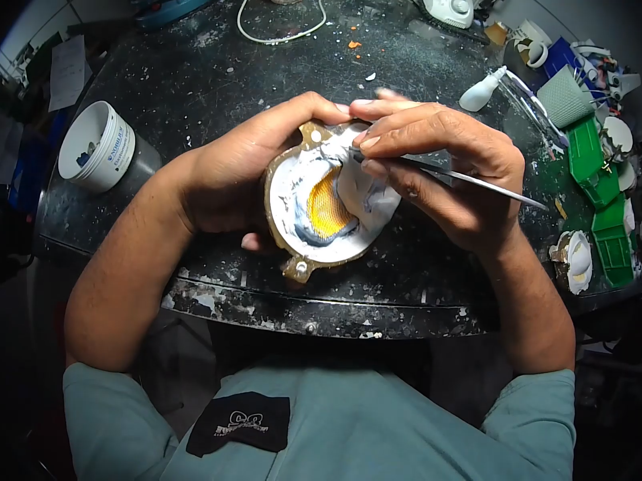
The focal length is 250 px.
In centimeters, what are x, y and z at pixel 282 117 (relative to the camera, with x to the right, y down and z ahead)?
(-2.3, -7.1, 12.8)

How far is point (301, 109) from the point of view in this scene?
13.0cm

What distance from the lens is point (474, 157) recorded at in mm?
103

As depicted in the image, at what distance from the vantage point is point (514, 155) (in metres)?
0.098

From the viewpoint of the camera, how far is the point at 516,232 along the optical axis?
143mm

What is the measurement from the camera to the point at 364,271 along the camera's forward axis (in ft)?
0.710

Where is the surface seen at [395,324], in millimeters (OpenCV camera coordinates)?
(69, 79, 214)

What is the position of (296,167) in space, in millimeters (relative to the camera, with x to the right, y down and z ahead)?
(-15, -43, 143)

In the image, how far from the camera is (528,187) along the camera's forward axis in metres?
0.243

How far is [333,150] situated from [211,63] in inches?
9.21

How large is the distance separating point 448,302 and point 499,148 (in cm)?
16.9

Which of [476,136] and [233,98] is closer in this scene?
[476,136]

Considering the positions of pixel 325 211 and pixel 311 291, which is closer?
pixel 325 211

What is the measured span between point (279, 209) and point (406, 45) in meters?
0.326

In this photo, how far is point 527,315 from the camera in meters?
0.158

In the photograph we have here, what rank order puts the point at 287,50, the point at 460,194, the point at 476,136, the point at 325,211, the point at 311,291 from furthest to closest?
the point at 287,50 > the point at 311,291 > the point at 325,211 > the point at 460,194 > the point at 476,136

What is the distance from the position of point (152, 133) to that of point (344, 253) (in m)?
0.252

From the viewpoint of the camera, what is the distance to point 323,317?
0.691ft

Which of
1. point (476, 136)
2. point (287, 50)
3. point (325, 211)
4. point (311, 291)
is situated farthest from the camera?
point (287, 50)

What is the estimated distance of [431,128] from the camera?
104 mm

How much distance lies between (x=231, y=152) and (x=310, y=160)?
0.166 ft

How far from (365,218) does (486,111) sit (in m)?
0.267
